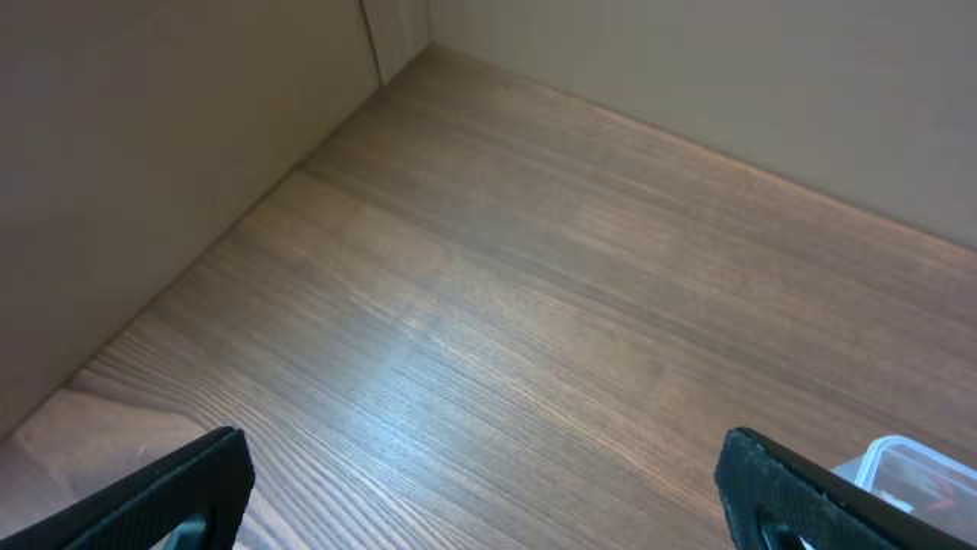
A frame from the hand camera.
jaw alignment to the container @ 910,475 (inches; count left and up as positive): -11.7, -8.1
